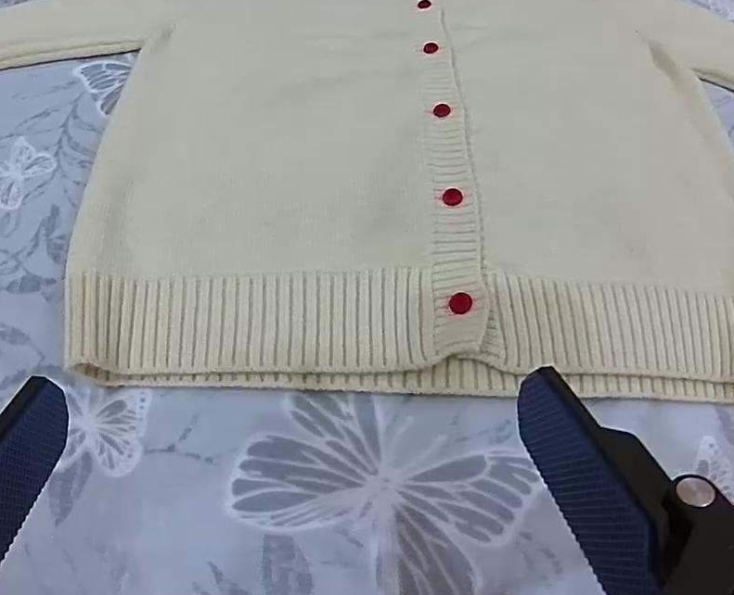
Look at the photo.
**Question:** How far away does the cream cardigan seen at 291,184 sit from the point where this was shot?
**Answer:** Roughly 37.1 centimetres.

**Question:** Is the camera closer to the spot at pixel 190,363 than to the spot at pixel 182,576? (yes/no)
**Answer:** no

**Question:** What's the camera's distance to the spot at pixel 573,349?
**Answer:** 30.5 centimetres.

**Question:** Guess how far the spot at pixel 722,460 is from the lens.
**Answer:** Somewhere near 27.8 centimetres.

